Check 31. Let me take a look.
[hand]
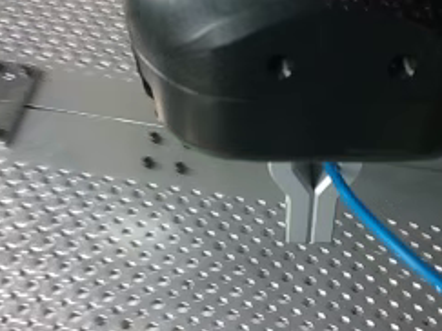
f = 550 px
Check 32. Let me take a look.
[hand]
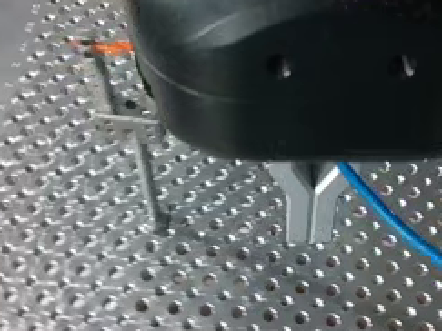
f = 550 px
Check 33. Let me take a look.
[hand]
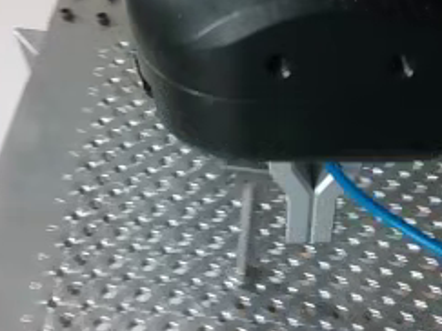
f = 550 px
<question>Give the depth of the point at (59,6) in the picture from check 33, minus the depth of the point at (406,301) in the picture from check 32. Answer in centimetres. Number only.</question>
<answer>13.5</answer>
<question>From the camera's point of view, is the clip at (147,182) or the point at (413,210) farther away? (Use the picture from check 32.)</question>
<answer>point at (413,210)</answer>
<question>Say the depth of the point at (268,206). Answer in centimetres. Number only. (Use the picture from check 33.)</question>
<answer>37.5</answer>
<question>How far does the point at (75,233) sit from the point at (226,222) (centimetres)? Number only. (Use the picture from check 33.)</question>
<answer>9.6</answer>
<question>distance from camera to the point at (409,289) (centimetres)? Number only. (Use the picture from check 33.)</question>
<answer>33.9</answer>
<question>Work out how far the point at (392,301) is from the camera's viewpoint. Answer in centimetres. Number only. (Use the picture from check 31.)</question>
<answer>44.3</answer>
